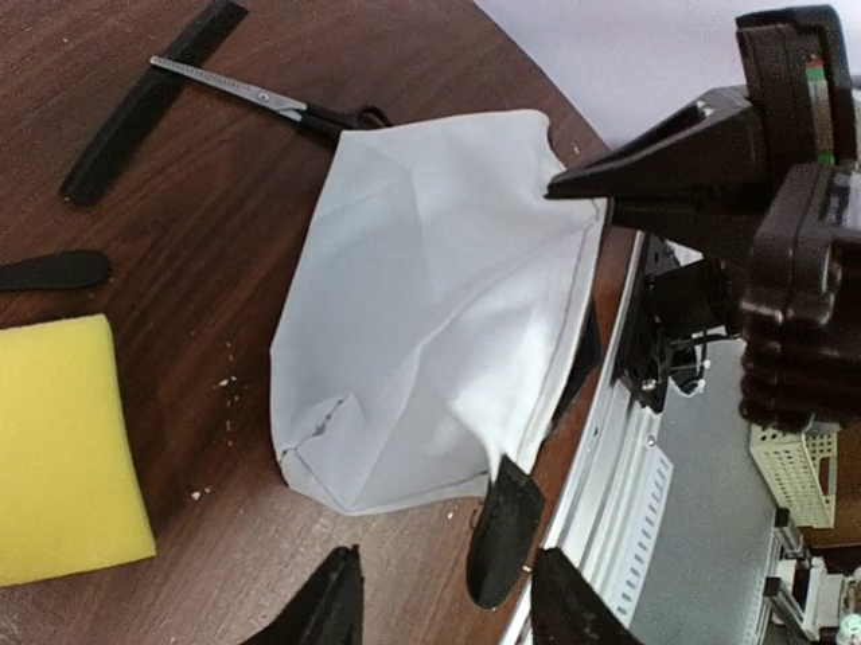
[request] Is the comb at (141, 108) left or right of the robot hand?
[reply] Should be left.
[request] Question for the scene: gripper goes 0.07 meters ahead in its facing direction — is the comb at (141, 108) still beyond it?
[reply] Yep.
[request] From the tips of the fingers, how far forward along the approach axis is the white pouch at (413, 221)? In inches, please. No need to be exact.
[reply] 4 inches from the fingertips.
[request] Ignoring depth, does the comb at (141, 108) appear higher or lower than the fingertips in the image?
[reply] In the image, the comb at (141, 108) appears higher than the fingertips.
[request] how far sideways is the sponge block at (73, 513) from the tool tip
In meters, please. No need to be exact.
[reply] About 0.12 meters left.
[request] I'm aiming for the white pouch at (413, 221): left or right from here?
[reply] The answer is left.
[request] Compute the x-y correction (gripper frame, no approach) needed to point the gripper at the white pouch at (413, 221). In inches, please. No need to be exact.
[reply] It's 1 inch left and 2 inches up.
